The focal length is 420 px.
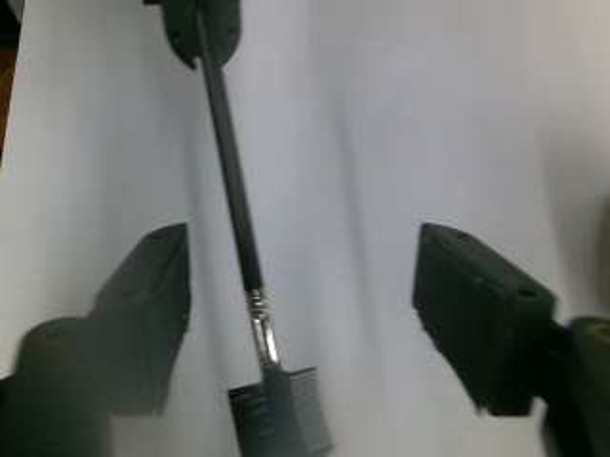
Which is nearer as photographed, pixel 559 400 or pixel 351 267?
pixel 559 400

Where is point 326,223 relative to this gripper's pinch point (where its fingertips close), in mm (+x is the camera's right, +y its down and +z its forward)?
(12, -11, 80)

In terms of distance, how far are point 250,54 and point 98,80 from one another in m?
0.078

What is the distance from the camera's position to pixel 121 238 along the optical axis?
0.183 m

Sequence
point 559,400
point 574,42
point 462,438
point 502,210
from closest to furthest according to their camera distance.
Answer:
point 559,400 < point 462,438 < point 502,210 < point 574,42

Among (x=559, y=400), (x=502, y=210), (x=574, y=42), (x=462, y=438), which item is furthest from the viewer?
(x=574, y=42)

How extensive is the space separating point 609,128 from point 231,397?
21.7 centimetres

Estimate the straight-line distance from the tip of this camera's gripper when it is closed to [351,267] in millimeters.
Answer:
81

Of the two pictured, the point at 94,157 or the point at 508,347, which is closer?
the point at 508,347

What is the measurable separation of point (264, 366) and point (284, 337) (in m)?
0.073

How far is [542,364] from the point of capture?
75 millimetres

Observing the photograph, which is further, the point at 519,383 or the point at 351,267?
the point at 351,267

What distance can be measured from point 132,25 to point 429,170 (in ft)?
0.549

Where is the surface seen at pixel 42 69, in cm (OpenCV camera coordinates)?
(-13.3, -8.1, 19.7)

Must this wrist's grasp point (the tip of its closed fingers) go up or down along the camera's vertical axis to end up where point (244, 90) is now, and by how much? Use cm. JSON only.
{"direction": "up", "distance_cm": 7.7}

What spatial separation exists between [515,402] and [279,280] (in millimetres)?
118

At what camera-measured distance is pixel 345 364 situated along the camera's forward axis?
18.1 centimetres

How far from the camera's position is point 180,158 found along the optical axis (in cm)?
19.4

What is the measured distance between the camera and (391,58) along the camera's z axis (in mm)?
213

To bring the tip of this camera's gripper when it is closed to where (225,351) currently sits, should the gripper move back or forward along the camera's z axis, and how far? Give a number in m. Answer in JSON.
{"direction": "forward", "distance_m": 0.065}

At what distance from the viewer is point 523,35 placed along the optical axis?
0.222 m

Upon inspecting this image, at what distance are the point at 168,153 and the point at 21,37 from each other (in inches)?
4.07

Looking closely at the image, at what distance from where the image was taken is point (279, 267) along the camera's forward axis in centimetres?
18.7

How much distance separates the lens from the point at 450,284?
0.089m

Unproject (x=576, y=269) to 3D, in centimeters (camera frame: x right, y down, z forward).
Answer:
(12.1, 1.9, 19.8)

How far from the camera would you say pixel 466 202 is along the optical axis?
7.89 inches

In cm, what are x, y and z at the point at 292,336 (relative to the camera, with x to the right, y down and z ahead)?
(-0.6, 4.7, 18.1)
